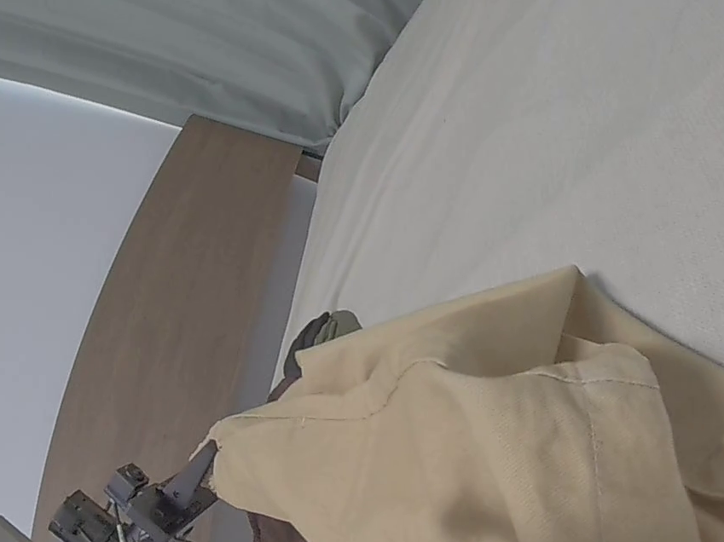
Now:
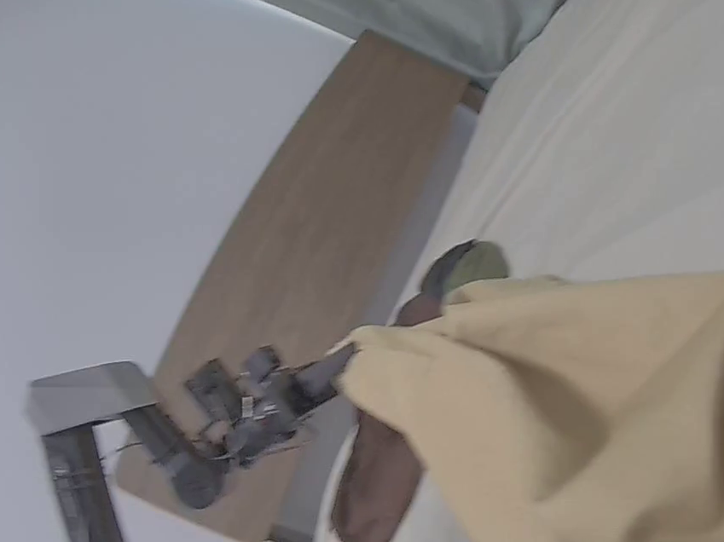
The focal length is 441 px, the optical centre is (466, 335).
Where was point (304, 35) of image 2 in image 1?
[131, 129]
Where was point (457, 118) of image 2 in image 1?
[296, 191]
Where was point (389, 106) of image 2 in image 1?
[225, 191]
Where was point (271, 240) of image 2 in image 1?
[127, 351]
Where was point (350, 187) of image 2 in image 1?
[199, 280]
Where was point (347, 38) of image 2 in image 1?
[174, 126]
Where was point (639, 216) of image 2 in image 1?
[471, 260]
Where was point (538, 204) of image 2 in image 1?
[380, 264]
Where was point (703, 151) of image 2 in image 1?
[518, 184]
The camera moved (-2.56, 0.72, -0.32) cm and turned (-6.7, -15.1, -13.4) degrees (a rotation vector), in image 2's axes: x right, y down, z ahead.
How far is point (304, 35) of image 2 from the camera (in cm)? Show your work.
Match in image 1: (131, 129)
Lens distortion: too large to triangulate
Estimated depth ≈ 124.6 cm
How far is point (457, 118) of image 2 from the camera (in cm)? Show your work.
Match in image 1: (296, 191)
Lens distortion: too large to triangulate
Estimated depth ≈ 134.7 cm
